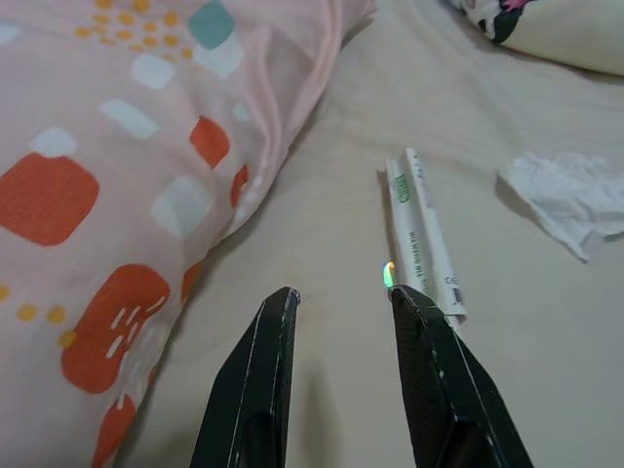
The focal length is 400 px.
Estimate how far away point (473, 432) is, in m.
0.07
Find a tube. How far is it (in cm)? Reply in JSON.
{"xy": [421, 235], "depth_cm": 24.9}
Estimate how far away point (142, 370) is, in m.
0.17
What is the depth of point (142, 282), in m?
0.15
